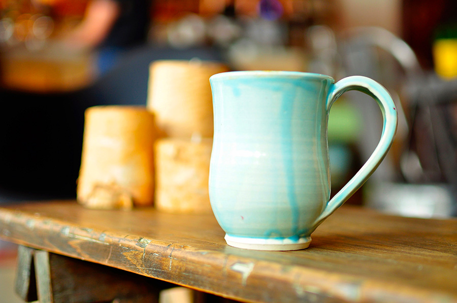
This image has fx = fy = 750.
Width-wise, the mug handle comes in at 4.7cm.
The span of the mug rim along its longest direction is 8.0cm.
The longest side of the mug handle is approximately 10.7cm.
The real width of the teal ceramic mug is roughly 12.6cm.
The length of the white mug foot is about 5.4cm.
